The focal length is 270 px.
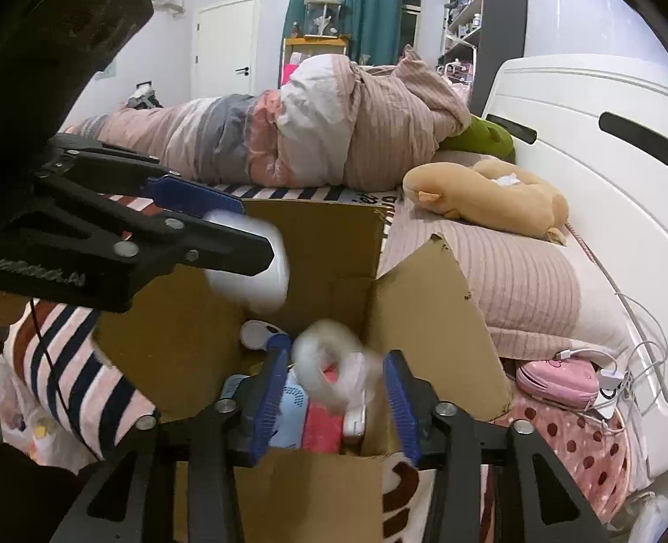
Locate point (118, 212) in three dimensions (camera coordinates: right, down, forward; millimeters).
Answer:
(-65, -19, 62)

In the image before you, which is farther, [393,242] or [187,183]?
[393,242]

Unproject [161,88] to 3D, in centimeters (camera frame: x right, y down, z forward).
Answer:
(-185.4, -203.7, 203.0)

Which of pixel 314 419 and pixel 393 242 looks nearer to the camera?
pixel 314 419

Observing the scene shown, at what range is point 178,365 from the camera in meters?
0.159

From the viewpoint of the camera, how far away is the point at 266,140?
1.938ft

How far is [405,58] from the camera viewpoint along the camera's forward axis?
51.3 cm

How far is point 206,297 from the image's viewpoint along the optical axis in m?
0.205

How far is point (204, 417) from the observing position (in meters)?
0.067

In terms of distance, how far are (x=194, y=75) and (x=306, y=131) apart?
332.4cm

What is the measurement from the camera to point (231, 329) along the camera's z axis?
9.86 inches

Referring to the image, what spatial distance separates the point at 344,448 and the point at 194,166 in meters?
0.700

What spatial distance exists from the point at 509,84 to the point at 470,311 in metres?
1.255

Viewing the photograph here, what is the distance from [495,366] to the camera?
10.8cm

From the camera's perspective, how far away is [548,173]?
0.549 metres

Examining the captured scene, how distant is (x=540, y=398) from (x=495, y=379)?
9.11 inches

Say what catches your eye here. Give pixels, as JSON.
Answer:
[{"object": "white tape roll", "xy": [332, 370]}]

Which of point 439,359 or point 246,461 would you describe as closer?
point 246,461
